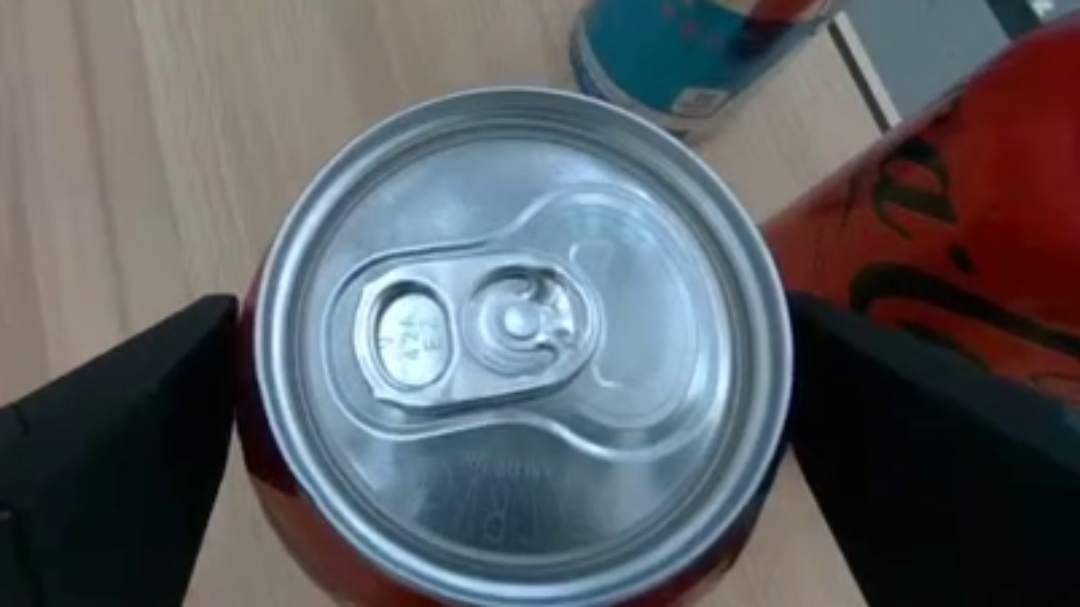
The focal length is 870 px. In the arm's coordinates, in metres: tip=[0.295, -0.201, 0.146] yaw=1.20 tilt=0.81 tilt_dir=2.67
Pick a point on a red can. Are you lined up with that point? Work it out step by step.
Red can: pixel (506, 358)
Where the gripper would land if it went straight down: (519, 326)
Offset right in the image ≈ -0.005 m
Offset up in the image ≈ -0.009 m
Image right, in the arm's axes = (cos(yaw), sin(yaw)) = (cos(1.20), sin(1.20)) = (0.362, 0.932)
Image up, in the arm's axes = (-sin(yaw), cos(yaw)) = (-0.932, 0.362)
Move = offset right * image right + offset up * image up = -0.005 * (0.362, 0.932) + (-0.009) * (-0.932, 0.362) = (0.007, -0.008) m
Target = tip + move = (0.295, -0.201) + (0.007, -0.008) = (0.302, -0.209) m
Distance to move = sqrt(0.007^2 + (-0.008)^2) = 0.011 m
Lined up (within 0.02 m)? 0.011 < 0.02, so yes
